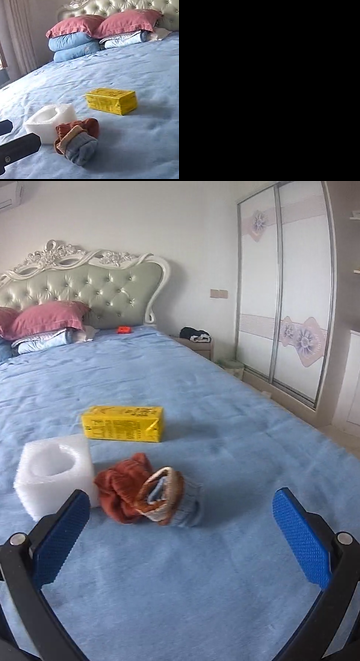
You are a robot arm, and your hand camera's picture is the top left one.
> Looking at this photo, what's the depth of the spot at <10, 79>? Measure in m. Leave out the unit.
2.386
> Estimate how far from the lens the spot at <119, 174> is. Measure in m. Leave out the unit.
0.218
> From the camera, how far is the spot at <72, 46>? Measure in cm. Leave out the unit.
198.3
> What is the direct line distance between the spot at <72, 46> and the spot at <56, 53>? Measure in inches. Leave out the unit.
10.3
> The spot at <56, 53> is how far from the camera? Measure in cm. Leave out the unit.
214.8
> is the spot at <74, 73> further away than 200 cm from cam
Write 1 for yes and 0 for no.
0
